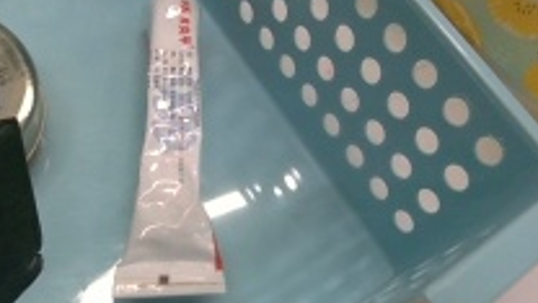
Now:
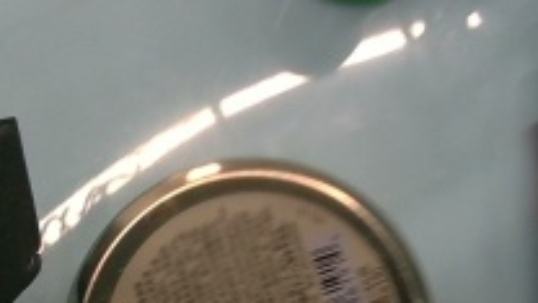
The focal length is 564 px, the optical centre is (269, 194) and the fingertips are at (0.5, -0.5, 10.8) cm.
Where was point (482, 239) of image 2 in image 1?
[108, 83]
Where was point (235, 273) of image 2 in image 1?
out of view
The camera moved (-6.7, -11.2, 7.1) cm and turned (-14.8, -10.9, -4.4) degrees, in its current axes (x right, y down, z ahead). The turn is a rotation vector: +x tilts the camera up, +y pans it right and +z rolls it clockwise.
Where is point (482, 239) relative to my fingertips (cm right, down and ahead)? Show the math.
In image 1: (108, 83)
Lens distortion: small
Without the rotation = (108, 83) rotated by (14.8, 10.9, 4.4) degrees = (226, -82)
Disparity in y = -82 - 239 = -321 px
Pixels from centre = -82 - 194 = -276 px
Depth = (focal length · move down - pixels from centre · move ahead) / disparity = (564 · (-11.2) - (-276) · 7.1) / (-321) = (-6316.8 - (-1959.6)) / (-321) = -4357.2 / (-321) = 13.6 cm
Right of the camera = (x - centre x) · depth / focal length = (482 - 269) · 13.6 / 564 = 5.1 cm
Down from the camera = (y - centre y) · depth / focal length = (239 - 194) · 13.6 / 564 = 1.1 cm
Offset = (right, down, depth) - fingertips = (5.1, 1.1, 13.6) - (0.5, -0.5, 10.8) = (4.6, 1.6, 2.8) cm
Would closing now pinch that exact spot? no
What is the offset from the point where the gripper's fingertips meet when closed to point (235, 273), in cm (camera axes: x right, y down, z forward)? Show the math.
In image 1: out of view, so can't triangulate
Depth ≈ 10.2 cm
Right of the camera = (x - centre x) · depth / focal length = (235 - 269) · 10.2 / 564 = -0.6 cm
Down from the camera = (y - centre y) · depth / focal length = (273 - 194) · 10.2 / 564 = 1.4 cm
Offset = (right, down, depth) - fingertips = (-0.6, 1.4, 10.2) - (0.5, -0.5, 10.8) = (-1.1, 1.9, -0.6) cm
Would closing now pinch that exact spot? maybe
